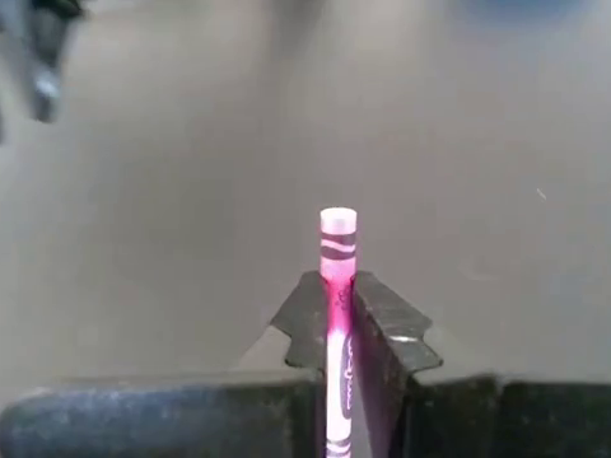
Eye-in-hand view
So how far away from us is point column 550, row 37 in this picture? The camera is 32.7 cm from point column 550, row 37.
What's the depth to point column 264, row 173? Somewhere near 28.3 cm.
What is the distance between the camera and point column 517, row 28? 33.7 cm from the camera.
